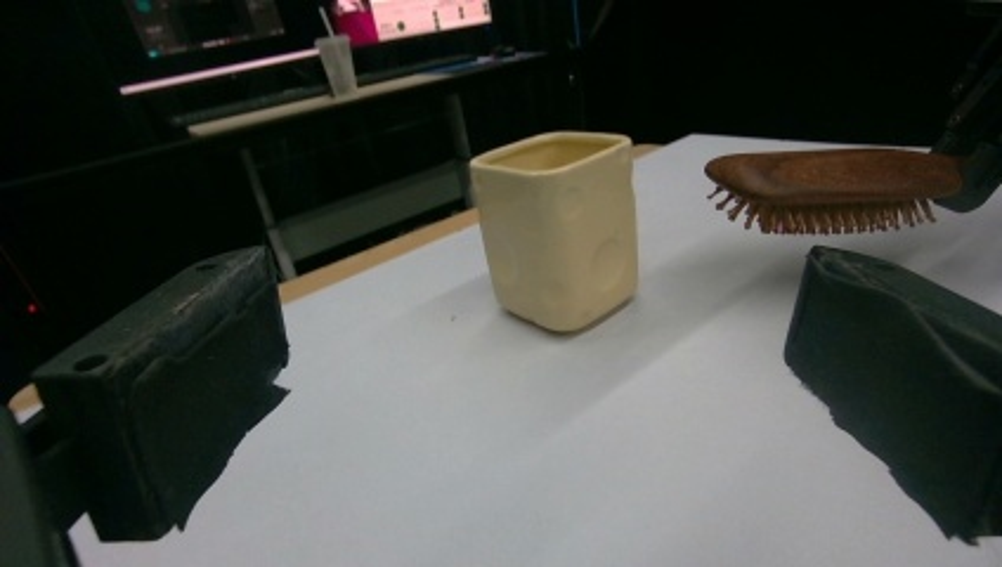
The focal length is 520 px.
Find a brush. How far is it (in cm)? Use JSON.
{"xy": [861, 190], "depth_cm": 29.4}
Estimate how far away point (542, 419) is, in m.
0.269
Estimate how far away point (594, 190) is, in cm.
29.4
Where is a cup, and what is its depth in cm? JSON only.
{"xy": [554, 199], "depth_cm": 28.4}
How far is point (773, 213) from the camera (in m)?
0.310
